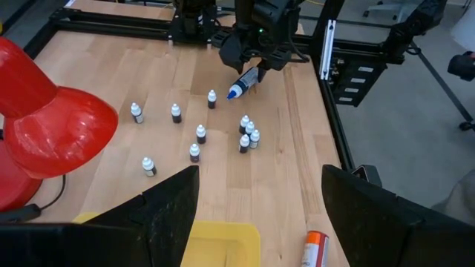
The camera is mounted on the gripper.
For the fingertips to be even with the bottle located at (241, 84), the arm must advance 42.5 centimeters.
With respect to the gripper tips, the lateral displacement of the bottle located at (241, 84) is 0.8 centimeters left.
